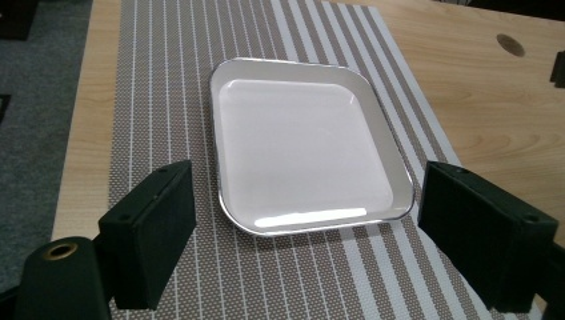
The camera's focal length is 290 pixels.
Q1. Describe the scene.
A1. A white, rounded-corner tray with a shiny rim sits on a grey and white mat on a light wooden table. Two dark gripper fingers reach in from the left and right edges. Dark carpet is visible on the left.

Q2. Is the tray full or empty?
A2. It's empty

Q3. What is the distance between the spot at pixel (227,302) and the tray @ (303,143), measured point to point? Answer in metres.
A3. My estimate is 0.131 metres.

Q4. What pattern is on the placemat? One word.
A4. Striped

